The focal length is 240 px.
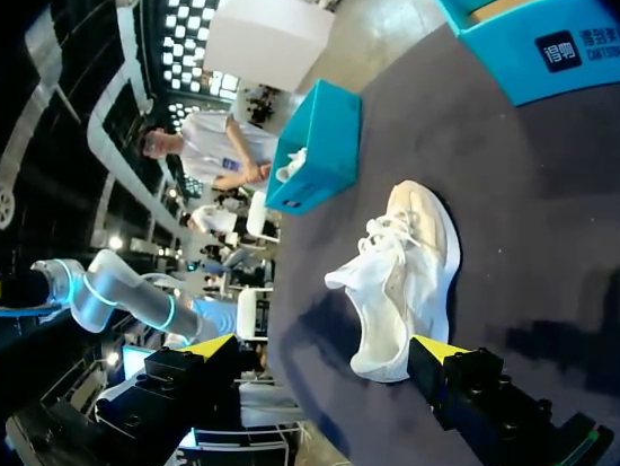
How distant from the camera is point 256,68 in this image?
4.550 metres

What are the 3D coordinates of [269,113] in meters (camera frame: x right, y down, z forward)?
(-1.148, -3.354, 5.994)

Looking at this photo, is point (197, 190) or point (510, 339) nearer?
point (510, 339)

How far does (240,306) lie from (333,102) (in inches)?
68.42

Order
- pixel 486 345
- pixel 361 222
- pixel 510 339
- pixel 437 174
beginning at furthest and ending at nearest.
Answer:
pixel 361 222 → pixel 437 174 → pixel 486 345 → pixel 510 339

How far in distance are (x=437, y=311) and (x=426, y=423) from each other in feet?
0.584

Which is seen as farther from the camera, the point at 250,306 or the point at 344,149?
the point at 250,306

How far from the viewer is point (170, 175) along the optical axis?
639.0cm

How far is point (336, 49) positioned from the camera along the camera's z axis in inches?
135.64

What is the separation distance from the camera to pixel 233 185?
4.581 ft

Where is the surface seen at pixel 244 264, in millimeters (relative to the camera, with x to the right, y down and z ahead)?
(-1109, 516, 3851)

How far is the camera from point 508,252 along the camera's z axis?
20.5cm

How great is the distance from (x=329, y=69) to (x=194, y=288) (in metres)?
5.578

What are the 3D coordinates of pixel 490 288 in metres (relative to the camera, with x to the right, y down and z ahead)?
(0.216, 0.062, 0.218)

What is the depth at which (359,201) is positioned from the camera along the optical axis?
0.534 m

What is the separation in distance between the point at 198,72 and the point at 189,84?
47.0 cm

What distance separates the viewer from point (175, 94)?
17.084 ft

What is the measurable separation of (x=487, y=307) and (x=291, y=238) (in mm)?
767

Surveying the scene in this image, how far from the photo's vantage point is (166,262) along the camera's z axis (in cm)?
618.7

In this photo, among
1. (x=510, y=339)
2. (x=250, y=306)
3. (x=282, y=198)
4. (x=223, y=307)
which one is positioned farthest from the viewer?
(x=223, y=307)

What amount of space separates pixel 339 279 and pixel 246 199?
508.4 cm

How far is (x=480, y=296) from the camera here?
0.749 ft

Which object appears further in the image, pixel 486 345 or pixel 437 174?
pixel 437 174
